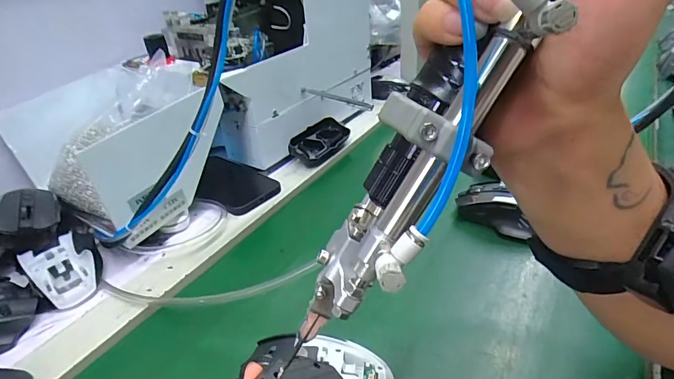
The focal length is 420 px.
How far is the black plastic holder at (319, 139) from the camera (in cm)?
64.6
